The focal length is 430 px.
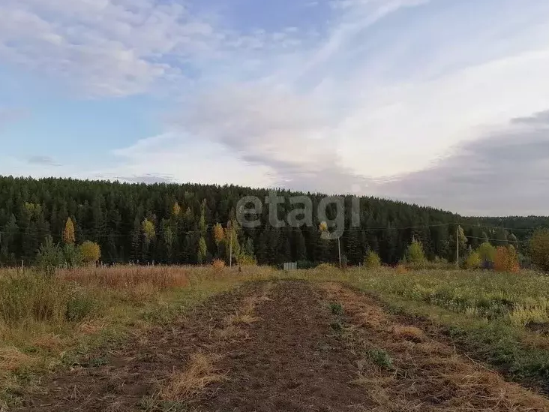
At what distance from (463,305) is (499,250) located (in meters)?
50.8

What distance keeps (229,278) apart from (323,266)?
2208cm

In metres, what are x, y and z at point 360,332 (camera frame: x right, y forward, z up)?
(1.89, 9.33, -2.79)

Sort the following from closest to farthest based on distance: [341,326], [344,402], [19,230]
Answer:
1. [344,402]
2. [341,326]
3. [19,230]

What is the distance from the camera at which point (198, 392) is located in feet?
17.3

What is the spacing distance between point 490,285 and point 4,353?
17065 millimetres

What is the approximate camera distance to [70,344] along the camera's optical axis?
7.79 meters

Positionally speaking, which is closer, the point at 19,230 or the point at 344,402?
the point at 344,402

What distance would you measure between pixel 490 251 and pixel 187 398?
7811 centimetres

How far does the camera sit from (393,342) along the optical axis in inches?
320

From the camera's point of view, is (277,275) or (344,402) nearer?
(344,402)

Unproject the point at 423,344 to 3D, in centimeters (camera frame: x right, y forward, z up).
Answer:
(273, 772, -255)

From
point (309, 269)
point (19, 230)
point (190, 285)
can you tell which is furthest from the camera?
point (19, 230)

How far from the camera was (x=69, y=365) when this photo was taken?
665 cm

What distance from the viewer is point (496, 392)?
16.4ft

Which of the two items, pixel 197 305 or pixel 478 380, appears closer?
pixel 478 380

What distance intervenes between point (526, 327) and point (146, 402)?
26.7 ft

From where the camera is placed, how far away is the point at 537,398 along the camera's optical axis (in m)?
4.80

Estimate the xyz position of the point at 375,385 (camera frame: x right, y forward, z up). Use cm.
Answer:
(132, 552, -234)

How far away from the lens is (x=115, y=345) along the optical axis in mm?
8054

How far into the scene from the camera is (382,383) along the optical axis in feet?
18.4

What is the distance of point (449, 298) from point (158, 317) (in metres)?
9.39

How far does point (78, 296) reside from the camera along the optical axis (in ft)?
34.7
